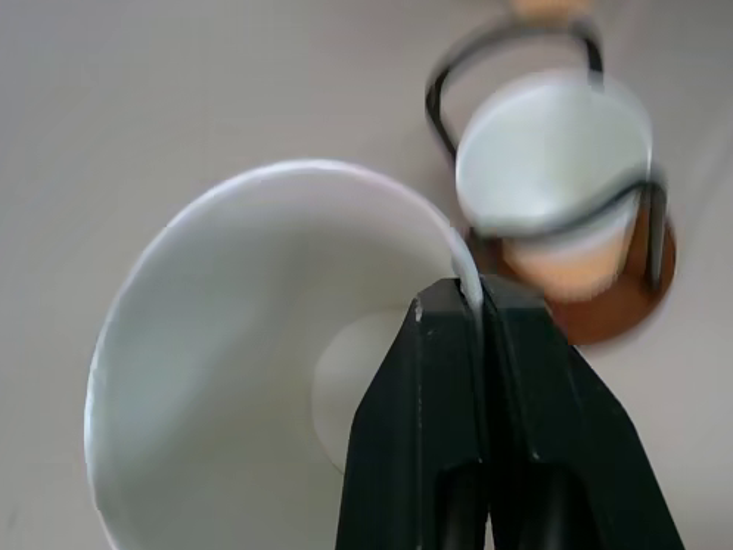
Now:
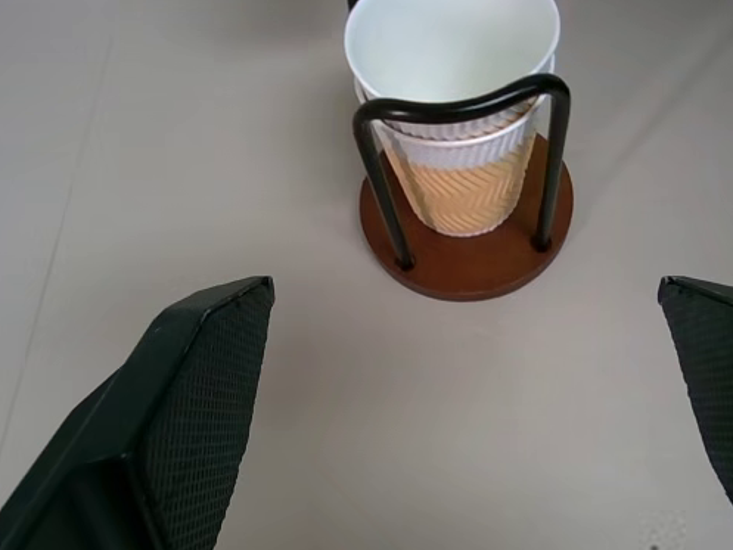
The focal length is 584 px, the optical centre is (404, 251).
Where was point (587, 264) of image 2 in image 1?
[701, 291]
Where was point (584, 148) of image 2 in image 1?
[676, 174]
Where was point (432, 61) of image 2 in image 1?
[521, 143]
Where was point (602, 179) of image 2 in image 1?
[699, 202]
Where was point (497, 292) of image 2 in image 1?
[619, 334]
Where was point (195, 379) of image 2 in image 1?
on the gripper
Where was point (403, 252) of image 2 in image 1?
hidden
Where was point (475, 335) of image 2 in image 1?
hidden
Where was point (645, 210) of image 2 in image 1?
out of view
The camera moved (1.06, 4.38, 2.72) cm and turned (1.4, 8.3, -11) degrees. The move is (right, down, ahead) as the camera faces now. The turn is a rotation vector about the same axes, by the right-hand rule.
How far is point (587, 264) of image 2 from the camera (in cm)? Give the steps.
Same point in image 1: (701, 291)
Lens distortion: small
Without the rotation = (701, 291) rotated by (-1.4, -8.3, 11) degrees = (589, 348)
Shift in y = 348 - 264 = 84 px
Pixels from centre = 348 - 251 = 97 px
Depth = (focal length · move down - pixels from centre · move ahead) / shift = (584 · 4.38 - 97 · 2.72) / 84 = (2557.92 - 263.84) / 84 = 2294.08 / 84 = 27.3 cm
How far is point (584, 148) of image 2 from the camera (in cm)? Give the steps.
Same point in image 1: (676, 174)
Lens distortion: small
Without the rotation = (676, 174) rotated by (-1.4, -8.3, 11) degrees = (587, 235)
Shift in y = 235 - 148 = 87 px
Pixels from centre = 235 - 251 = -16 px
Depth = (focal length · move down - pixels from centre · move ahead) / shift = (584 · 4.38 - (-16) · 2.72) / 87 = (2557.92 - (-43.52)) / 87 = 2601.44 / 87 = 29.9 cm
